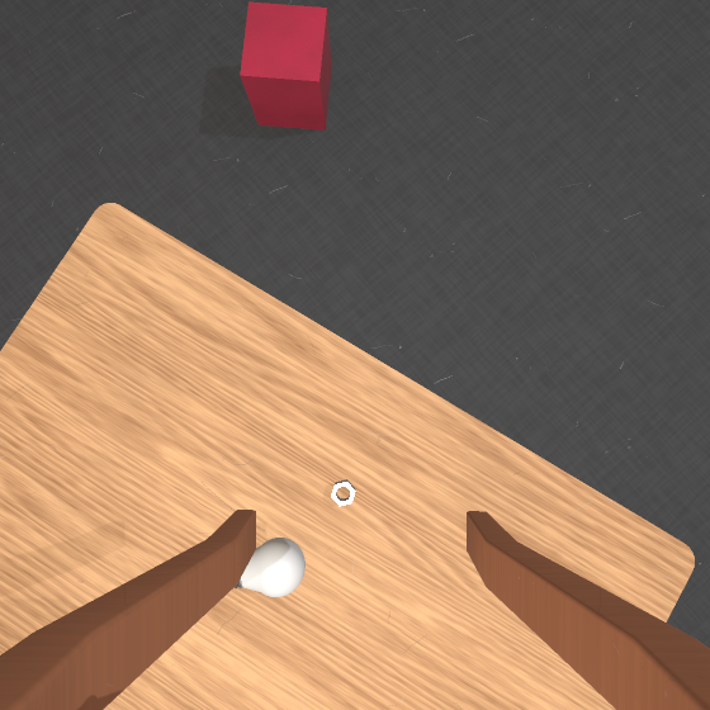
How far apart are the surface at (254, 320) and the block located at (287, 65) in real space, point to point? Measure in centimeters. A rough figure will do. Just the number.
14
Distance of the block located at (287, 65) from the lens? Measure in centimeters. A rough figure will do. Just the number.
24
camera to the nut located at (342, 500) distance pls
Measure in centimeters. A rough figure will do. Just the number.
25
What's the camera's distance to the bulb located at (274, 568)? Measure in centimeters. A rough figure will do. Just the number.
23
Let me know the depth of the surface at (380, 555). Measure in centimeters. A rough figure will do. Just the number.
25
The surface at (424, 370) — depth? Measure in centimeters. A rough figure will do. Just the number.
27
